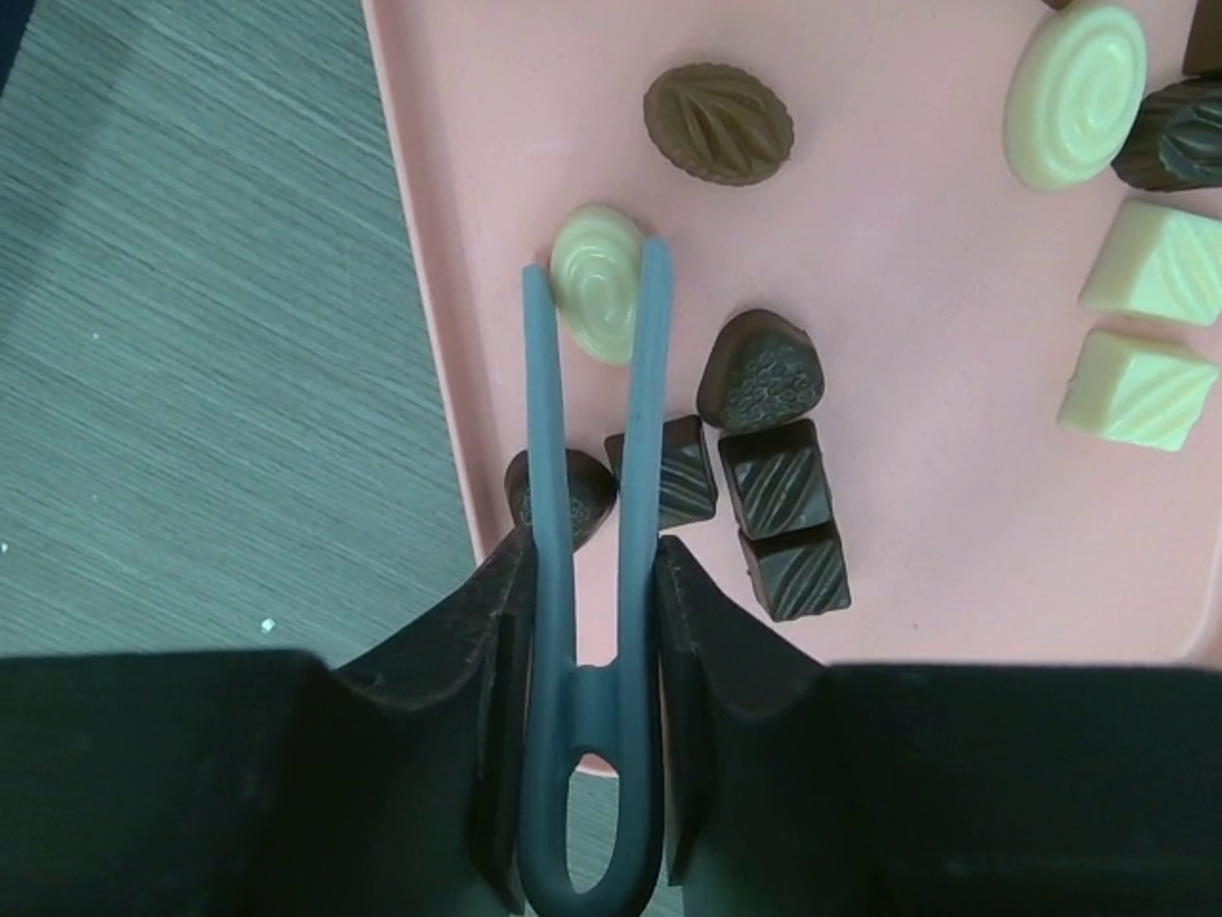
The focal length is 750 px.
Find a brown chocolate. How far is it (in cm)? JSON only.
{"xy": [715, 119], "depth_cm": 16.1}
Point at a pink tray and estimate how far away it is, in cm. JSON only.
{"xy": [1007, 535], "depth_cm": 21.3}
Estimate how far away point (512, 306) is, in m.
0.191
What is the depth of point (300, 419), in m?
0.206
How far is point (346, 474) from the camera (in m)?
0.211
